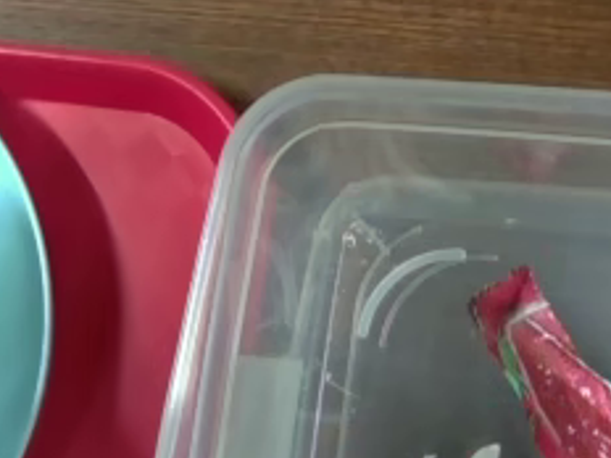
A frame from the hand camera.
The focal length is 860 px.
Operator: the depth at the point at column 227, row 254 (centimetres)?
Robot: 15.4cm
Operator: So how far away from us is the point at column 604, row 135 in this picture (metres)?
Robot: 0.149m
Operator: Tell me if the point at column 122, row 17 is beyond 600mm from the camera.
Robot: no
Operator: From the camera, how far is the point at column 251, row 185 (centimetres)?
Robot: 15.6cm
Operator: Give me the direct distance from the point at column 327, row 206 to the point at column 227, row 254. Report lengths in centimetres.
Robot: 9.2cm
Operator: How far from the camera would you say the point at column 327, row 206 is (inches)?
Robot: 9.6in
